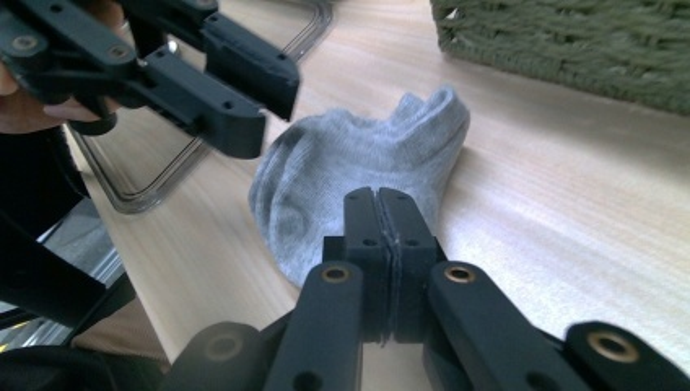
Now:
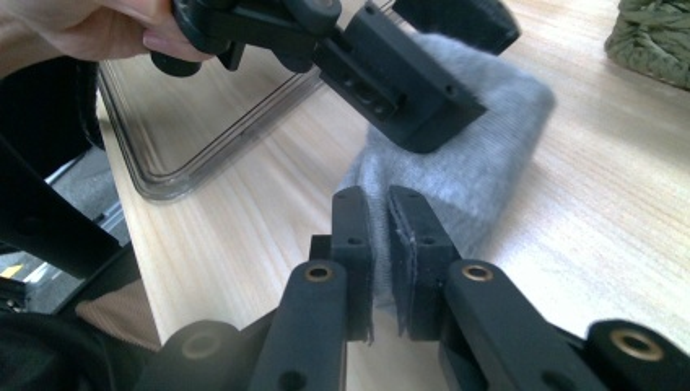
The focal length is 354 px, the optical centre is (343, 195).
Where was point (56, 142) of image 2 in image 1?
[33, 213]
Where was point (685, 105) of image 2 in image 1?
[489, 74]
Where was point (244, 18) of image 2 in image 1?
moved
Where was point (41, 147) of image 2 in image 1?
[18, 220]
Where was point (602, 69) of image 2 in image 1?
[442, 59]
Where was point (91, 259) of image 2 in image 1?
[82, 305]
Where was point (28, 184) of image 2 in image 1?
[15, 240]
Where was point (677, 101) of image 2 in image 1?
[484, 73]
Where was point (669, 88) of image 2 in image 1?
[480, 66]
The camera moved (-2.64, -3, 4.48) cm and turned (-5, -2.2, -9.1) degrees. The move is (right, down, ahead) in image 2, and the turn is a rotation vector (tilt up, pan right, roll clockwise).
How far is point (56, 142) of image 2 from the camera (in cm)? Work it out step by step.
Same point in image 1: (33, 213)
Lens distortion: small
Corrected for the turn = (33, 213) rotated by (5, 2.2, 9.1) degrees = (58, 135)
Shift in y = 135 - 142 = -7 px, too small to triangulate
Depth by eye ≈ 127.1 cm
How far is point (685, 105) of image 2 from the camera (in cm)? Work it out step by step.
Same point in image 1: (489, 74)
Lens distortion: small
Corrected for the turn = (489, 74) rotated by (5, 2.2, 9.1) degrees = (531, 63)
Shift in x = 531 - 685 = -154 px
Pixels from centre = 531 - 343 = 188 px
Depth = (focal length * move right - pixels from centre * move ahead) / shift = (354 * (-2.64) - 188 * 4.48) / (-154) = (-934.56 - 842.24) / (-154) = -1776.8 / (-154) = 11.5 cm
